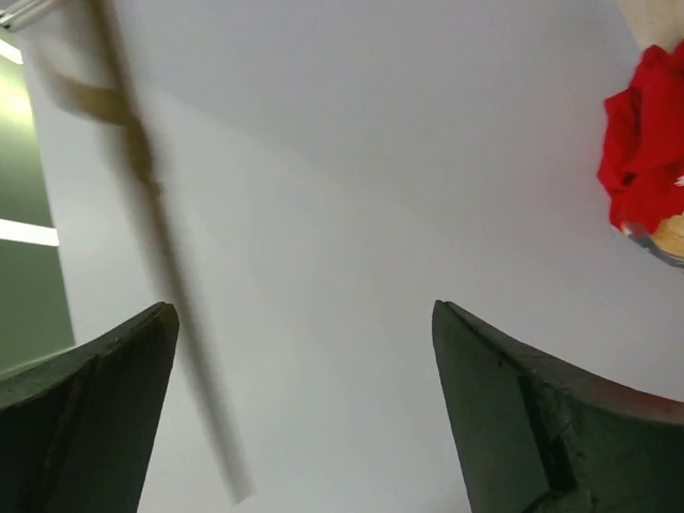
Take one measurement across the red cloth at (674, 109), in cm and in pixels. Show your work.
Actual size ≈ 14.8 cm
Endpoints: (674, 49), (674, 214)
Apparent size = 214 - 49 = 165 px
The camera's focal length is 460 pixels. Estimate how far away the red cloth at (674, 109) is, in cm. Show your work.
Depth = focal length · actual size / apparent size = 460 · 14.8 / 165 = 41.3 cm
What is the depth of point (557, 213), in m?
0.58
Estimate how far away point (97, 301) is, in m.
0.73
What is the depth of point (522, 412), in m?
0.09
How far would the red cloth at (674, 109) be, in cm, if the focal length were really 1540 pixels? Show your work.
Depth = focal length · actual size / apparent size = 1540 · 14.8 / 165 = 138.1 cm
